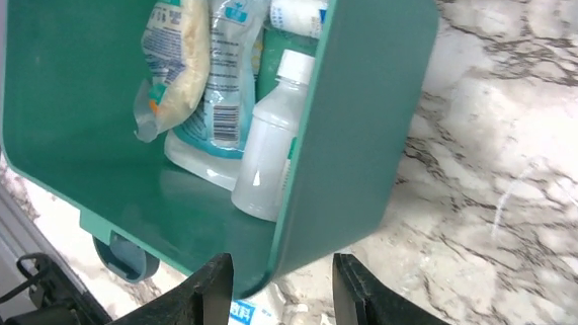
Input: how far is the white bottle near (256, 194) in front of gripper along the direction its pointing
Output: That'd be 8.1 cm.
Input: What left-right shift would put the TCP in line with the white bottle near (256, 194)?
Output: For the white bottle near (256, 194): 1.9 cm left.
